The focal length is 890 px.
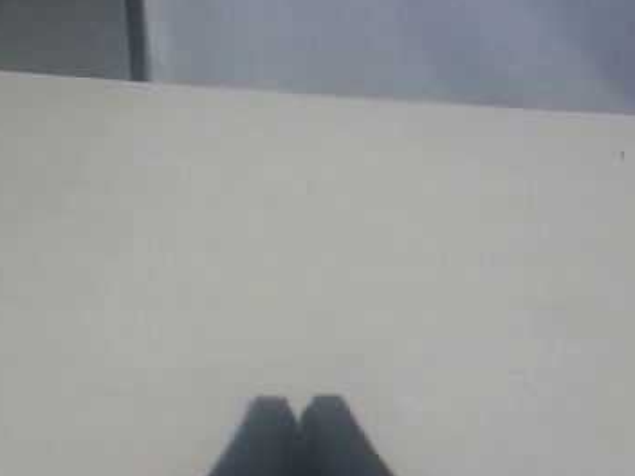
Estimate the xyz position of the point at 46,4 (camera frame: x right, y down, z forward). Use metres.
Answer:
(-0.783, -0.674, 2.564)

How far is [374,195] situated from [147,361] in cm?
19.5

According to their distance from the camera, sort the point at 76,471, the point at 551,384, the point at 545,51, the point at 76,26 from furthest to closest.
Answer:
1. the point at 76,26
2. the point at 545,51
3. the point at 551,384
4. the point at 76,471

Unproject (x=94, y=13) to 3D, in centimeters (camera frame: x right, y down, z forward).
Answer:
(-62.7, -63.1, 249.8)

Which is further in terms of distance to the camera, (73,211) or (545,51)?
(545,51)

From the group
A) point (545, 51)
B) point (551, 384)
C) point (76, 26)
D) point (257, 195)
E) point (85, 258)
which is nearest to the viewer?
point (551, 384)

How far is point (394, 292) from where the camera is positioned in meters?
0.458

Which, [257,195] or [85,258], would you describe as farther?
[257,195]

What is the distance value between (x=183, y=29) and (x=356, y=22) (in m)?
0.184

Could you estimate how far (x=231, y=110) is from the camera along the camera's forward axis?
0.622m

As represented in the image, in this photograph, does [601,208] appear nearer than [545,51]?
Yes

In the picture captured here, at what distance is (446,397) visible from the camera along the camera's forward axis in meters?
0.394

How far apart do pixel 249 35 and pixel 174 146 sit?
41.4cm

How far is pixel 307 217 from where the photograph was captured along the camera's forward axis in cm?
51.3

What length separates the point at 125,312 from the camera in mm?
430

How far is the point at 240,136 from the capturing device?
1.940ft

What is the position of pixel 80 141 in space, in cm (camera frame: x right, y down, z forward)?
(-15.4, -6.3, 57.4)

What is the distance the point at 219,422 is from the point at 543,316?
178mm

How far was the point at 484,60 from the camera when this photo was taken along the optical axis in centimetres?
95.4

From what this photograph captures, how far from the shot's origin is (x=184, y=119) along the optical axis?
1.993 feet

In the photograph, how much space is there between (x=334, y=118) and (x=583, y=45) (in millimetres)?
432

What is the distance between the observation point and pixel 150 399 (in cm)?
38.1

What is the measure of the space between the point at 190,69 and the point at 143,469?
2.241 feet
